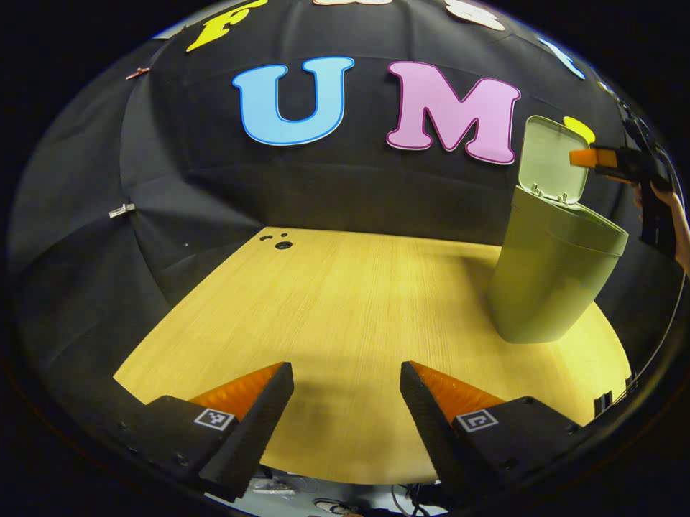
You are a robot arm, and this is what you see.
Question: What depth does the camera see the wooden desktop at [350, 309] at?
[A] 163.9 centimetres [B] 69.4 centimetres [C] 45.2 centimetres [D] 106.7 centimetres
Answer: C

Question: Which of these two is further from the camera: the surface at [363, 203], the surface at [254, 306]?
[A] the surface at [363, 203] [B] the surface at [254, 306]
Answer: A

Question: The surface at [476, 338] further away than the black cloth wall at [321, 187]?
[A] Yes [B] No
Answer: B

